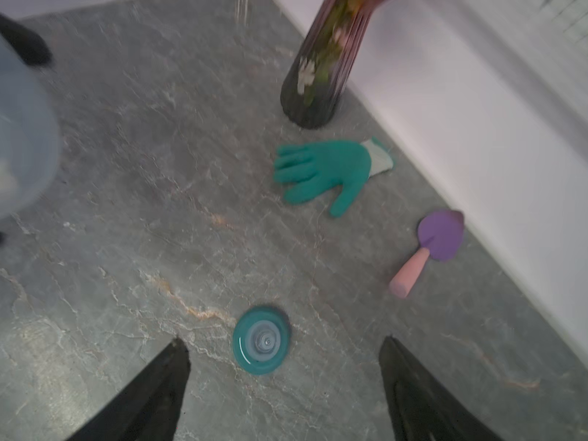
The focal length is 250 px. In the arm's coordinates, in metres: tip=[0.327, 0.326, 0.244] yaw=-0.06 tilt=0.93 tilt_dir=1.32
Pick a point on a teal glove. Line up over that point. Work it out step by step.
Teal glove: pixel (325, 174)
Spot straight below the gripper: (237, 345)
Offset right in the picture ≈ 0.118 m
Offset up in the picture ≈ 0.228 m
Picture right, in the arm's axes = (cos(yaw), sin(yaw)) = (cos(-0.06), sin(-0.06)) = (0.998, -0.060)
Picture up, in the arm's axes = (-sin(yaw), cos(yaw)) = (0.060, 0.998)
Move = offset right × picture right + offset up × picture up = 0.118 × (0.998, -0.060) + 0.228 × (0.060, 0.998) = (0.131, 0.220) m
New position = tip + move = (0.327, 0.326) + (0.131, 0.220) = (0.458, 0.546) m
Length of the move = √(0.131² + 0.220²) = 0.256 m
Lined up before moving (within 0.02 m)? 0.256 ≥ 0.02, so no
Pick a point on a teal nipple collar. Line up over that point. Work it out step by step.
Teal nipple collar: pixel (261, 341)
Spot straight below the gripper: (237, 345)
Offset right in the picture ≈ 0.026 m
Offset up in the picture ≈ 0.005 m
Picture right, in the arm's axes = (cos(yaw), sin(yaw)) = (cos(-0.06), sin(-0.06)) = (0.998, -0.060)
Picture up, in the arm's axes = (-sin(yaw), cos(yaw)) = (0.060, 0.998)
Move = offset right × picture right + offset up × picture up = 0.026 × (0.998, -0.060) + 0.005 × (0.060, 0.998) = (0.026, 0.003) m
New position = tip + move = (0.327, 0.326) + (0.026, 0.003) = (0.353, 0.329) m
Length of the move = √(0.026² + 0.003²) = 0.026 m
Lined up before moving (within 0.02 m)? 0.026 ≥ 0.02, so no
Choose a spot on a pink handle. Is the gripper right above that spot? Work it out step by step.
Pink handle: pixel (410, 273)
Spot straight below the gripper: (237, 345)
Offset right in the picture ≈ 0.233 m
Offset up in the picture ≈ 0.086 m
Picture right, in the arm's axes = (cos(yaw), sin(yaw)) = (cos(-0.06), sin(-0.06)) = (0.998, -0.060)
Picture up, in the arm's axes = (-sin(yaw), cos(yaw)) = (0.060, 0.998)
Move = offset right × picture right + offset up × picture up = 0.233 × (0.998, -0.060) + 0.086 × (0.060, 0.998) = (0.238, 0.072) m
New position = tip + move = (0.327, 0.326) + (0.238, 0.072) = (0.565, 0.398) m
Length of the move = √(0.238² + 0.072²) = 0.249 m
Lined up (within 0.02 m)? 0.249 ≥ 0.02, so no
